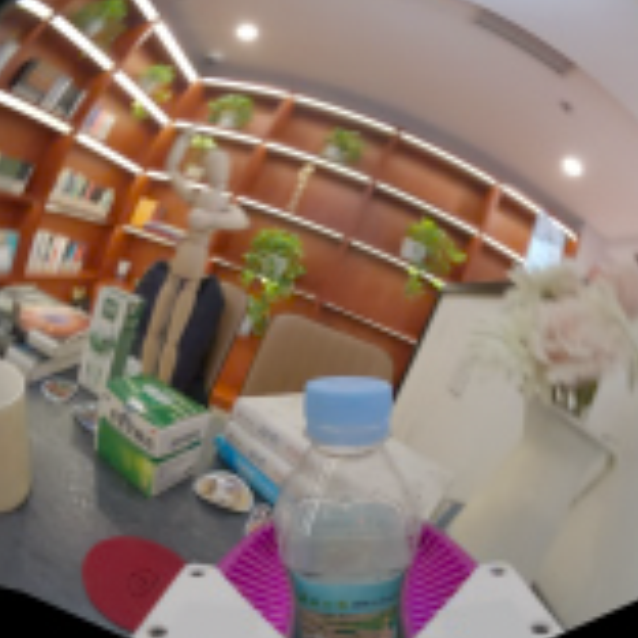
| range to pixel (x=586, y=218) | 2.08 m. |
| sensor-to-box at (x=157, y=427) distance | 0.26 m. |
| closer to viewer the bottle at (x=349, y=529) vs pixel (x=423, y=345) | The bottle at (x=349, y=529). |
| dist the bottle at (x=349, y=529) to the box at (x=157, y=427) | 0.22 m. |
